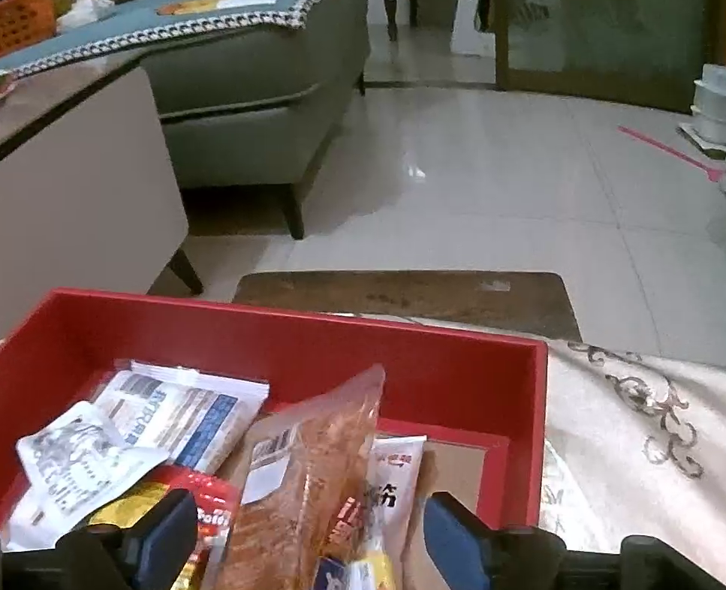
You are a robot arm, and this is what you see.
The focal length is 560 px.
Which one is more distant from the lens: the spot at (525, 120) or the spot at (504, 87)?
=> the spot at (504, 87)
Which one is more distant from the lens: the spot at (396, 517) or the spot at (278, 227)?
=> the spot at (278, 227)
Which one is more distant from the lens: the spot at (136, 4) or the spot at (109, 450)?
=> the spot at (136, 4)
